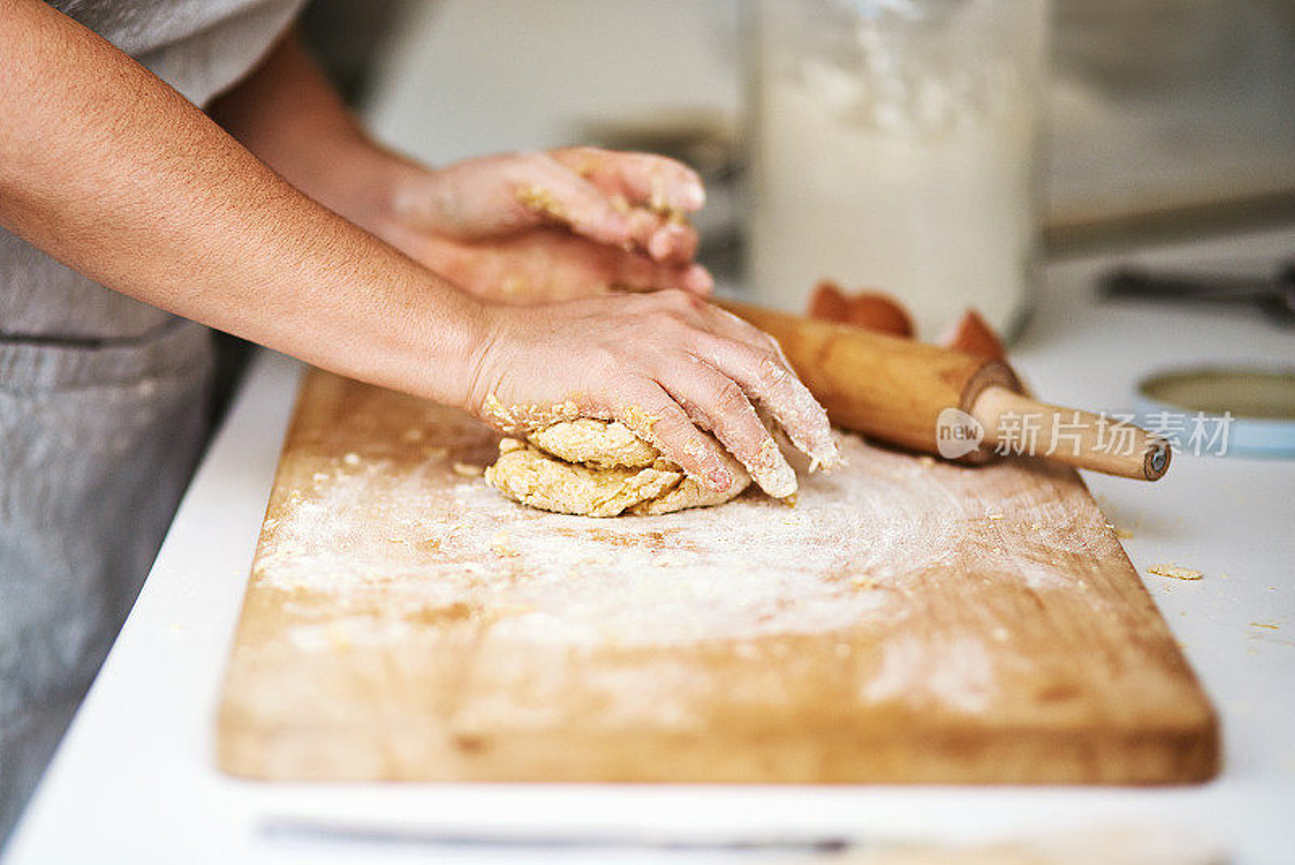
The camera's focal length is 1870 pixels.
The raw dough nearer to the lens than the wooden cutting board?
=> No.
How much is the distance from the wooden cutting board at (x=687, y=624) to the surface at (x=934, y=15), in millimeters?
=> 459 millimeters.
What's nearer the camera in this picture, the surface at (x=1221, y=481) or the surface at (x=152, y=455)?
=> The surface at (x=1221, y=481).
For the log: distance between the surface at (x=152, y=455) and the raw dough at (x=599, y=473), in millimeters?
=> 341 millimeters.
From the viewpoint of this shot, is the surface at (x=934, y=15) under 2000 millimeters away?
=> Yes.
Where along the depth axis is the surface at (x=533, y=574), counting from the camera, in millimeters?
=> 770 millimeters.
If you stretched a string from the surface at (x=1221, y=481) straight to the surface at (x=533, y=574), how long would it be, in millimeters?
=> 363 millimeters.
